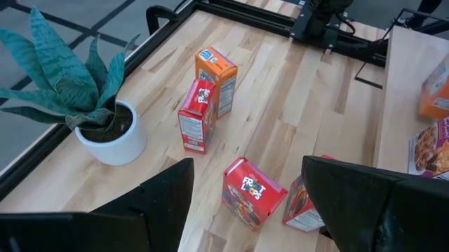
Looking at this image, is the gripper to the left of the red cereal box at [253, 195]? yes
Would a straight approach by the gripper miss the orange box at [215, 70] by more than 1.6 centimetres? yes
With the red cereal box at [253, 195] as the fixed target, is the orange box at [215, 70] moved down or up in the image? down
